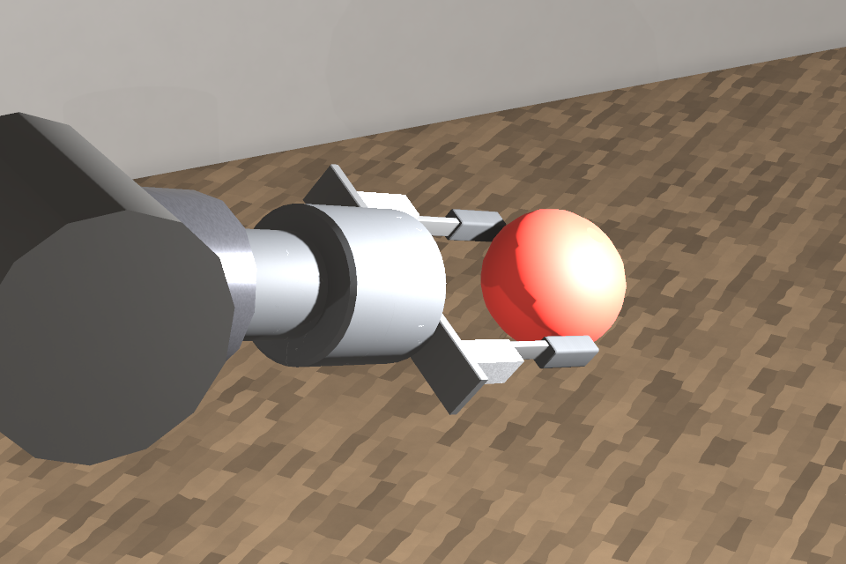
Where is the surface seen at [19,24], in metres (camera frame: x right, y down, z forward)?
(-0.682, -0.436, 3.193)

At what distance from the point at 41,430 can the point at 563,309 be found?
0.326m

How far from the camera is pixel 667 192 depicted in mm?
3378

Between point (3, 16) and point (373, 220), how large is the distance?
8.185 ft

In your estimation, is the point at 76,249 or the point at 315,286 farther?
the point at 315,286

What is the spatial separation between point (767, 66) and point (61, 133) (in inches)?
133.62

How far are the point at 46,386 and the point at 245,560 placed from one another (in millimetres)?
1720

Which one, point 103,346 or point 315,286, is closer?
point 103,346

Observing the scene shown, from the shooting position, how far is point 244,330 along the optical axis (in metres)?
0.734

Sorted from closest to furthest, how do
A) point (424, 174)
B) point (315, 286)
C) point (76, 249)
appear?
point (76, 249) < point (315, 286) < point (424, 174)

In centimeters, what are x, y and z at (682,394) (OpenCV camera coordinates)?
(37.5, 16.2, 272.6)

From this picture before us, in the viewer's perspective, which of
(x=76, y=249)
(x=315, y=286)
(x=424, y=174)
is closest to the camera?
(x=76, y=249)

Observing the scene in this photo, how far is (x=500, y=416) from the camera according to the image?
266.6 cm

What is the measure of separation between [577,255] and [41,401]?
13.28 inches

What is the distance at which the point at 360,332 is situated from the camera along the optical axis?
31.24 inches

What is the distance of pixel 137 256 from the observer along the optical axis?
65.3cm

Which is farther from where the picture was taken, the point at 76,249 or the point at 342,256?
the point at 342,256

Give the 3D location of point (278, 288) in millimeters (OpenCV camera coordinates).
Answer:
(-59, 3, 762)

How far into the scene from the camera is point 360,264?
786 mm

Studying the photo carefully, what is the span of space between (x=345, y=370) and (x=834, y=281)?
0.841 metres

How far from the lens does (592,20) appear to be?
147.59 inches

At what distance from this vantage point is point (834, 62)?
400.4cm

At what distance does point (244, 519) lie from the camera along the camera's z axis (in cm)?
242.6
